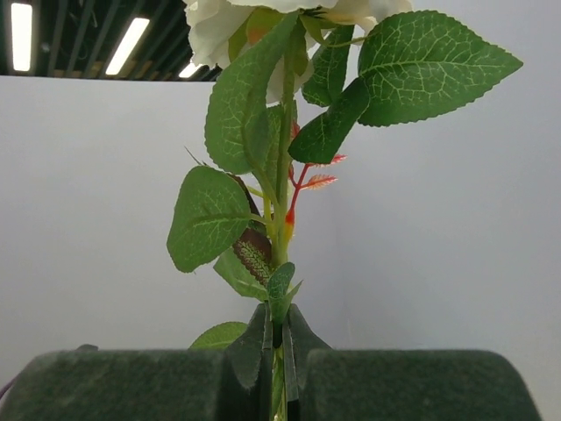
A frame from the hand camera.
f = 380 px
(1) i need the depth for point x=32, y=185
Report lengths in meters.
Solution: 0.738
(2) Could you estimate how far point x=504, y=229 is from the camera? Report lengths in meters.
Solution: 0.702
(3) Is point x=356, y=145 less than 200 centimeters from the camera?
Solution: Yep.
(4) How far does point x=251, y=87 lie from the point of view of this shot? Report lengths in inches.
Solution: 4.2
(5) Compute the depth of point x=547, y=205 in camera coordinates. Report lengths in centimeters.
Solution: 63.3
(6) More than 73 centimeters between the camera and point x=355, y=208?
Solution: Yep.
